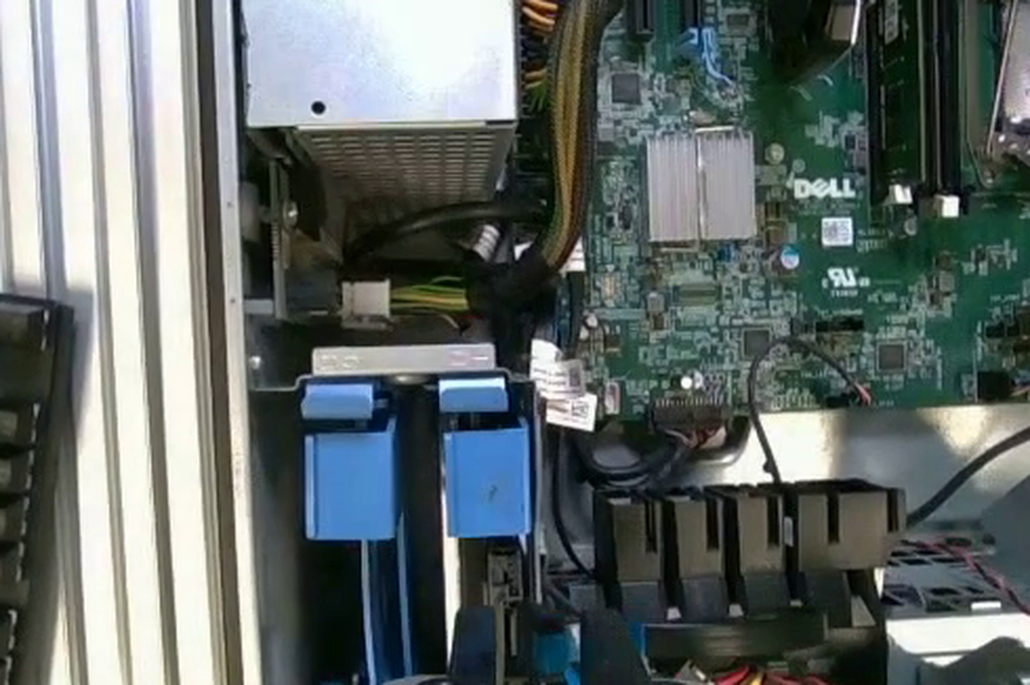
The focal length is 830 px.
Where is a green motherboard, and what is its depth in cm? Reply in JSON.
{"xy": [980, 286], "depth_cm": 34.9}
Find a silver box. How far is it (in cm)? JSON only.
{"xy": [379, 13], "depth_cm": 19.0}
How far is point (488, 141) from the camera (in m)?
0.210
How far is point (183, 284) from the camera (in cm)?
35.9
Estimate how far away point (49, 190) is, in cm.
35.3
